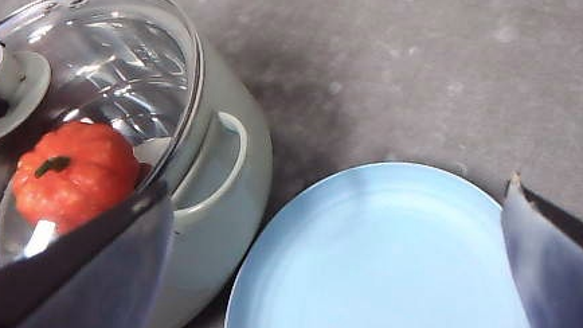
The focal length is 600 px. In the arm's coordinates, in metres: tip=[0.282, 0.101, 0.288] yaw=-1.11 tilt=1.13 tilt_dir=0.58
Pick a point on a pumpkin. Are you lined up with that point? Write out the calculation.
Pumpkin: pixel (75, 172)
Going straight down, the gripper lands: below the picture
Error right in the picture ≈ -0.216 m
Error up in the picture ≈ 0.149 m
Picture right, in the arm's axes = (cos(yaw), sin(yaw)) = (cos(-1.11), sin(-1.11)) = (0.445, -0.896)
Picture up, in the arm's axes = (-sin(yaw), cos(yaw)) = (0.896, 0.445)
Move = error right · picture right + error up · picture up = -0.216 · (0.445, -0.896) + 0.149 · (0.896, 0.445) = (0.037, 0.260) m
Target = tip + move = (0.282, 0.101) + (0.037, 0.260) = (0.319, 0.361) m
Distance to move = √(0.037² + 0.260²) = 0.263 m
Lined up (within 0.02 m)? 0.263 ≥ 0.02, so no
